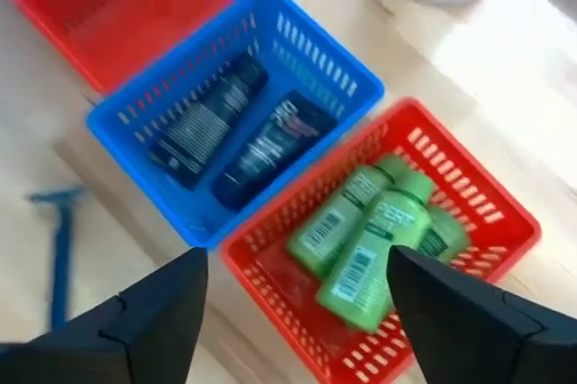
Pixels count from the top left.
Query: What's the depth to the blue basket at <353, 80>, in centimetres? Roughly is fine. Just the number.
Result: 24
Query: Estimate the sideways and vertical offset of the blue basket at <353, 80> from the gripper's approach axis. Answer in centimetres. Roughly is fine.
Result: 4 to the right; 5 up
